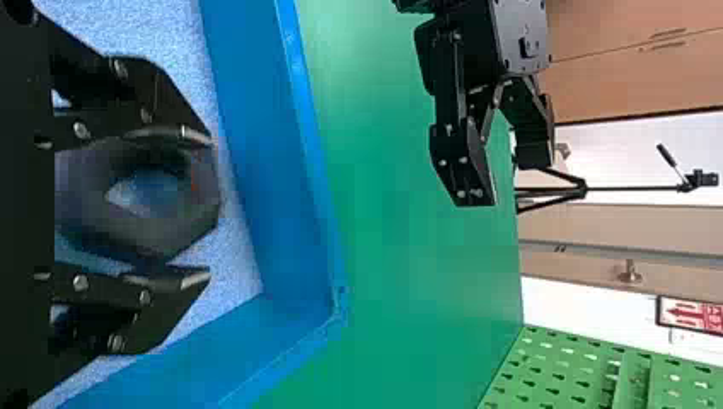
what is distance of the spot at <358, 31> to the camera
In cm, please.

approximately 47.2 cm

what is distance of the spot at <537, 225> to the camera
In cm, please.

approximately 190.4 cm

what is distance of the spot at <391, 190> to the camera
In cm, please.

approximately 53.0 cm

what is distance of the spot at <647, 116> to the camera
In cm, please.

approximately 210.1 cm

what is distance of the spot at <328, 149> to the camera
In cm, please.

approximately 43.4 cm

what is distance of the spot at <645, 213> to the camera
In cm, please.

approximately 180.7 cm

